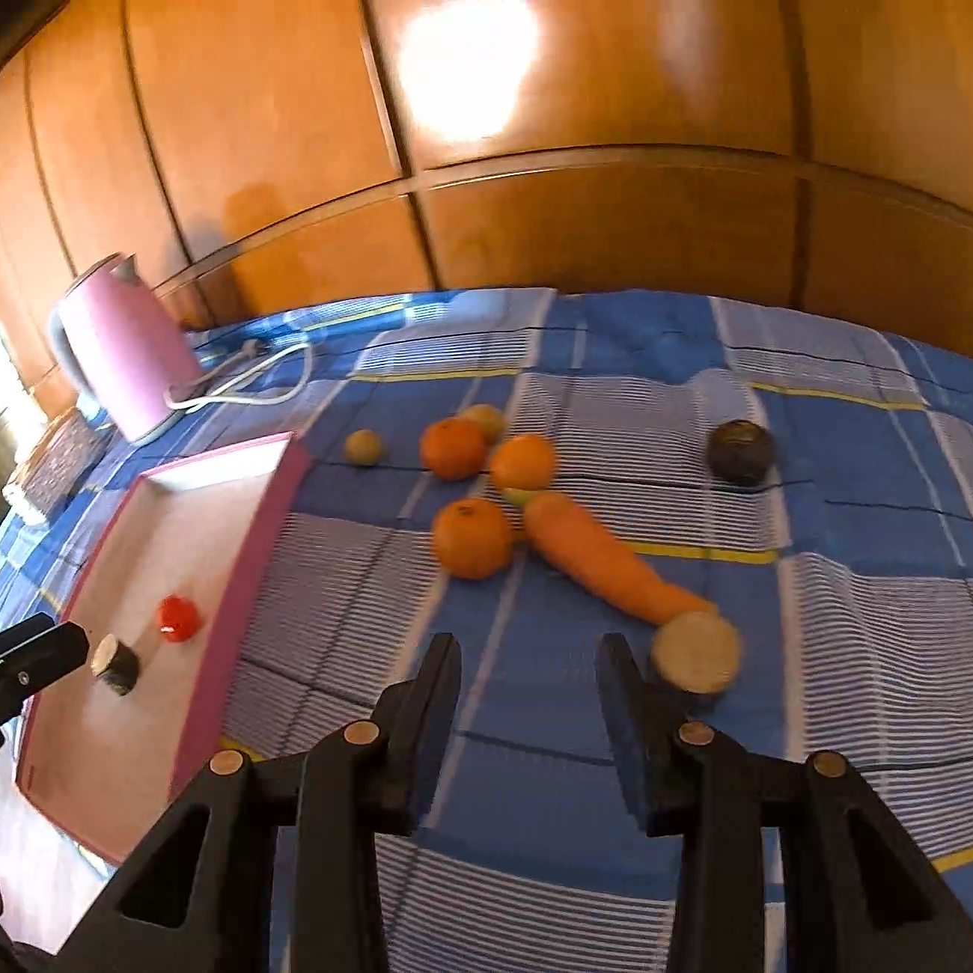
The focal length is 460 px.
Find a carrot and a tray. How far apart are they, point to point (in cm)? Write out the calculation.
Carrot: at (564, 531), depth ≈ 21.1 cm
Tray: at (177, 552), depth ≈ 27.2 cm
Offset across the image ≈ 27.9 cm
Depth offset = 27.2 - 21.1 = 6.1 cm
Total distance = sqrt(offset across the image^2 + depth offset^2) = sqrt(27.9^2 + 6.1^2) = 28.6 cm
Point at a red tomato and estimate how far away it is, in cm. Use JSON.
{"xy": [177, 616], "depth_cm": 20.6}
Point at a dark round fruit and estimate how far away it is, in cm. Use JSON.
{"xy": [739, 447], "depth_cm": 23.7}
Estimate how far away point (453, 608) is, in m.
0.219
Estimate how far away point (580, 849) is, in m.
0.135
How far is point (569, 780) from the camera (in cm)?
15.5
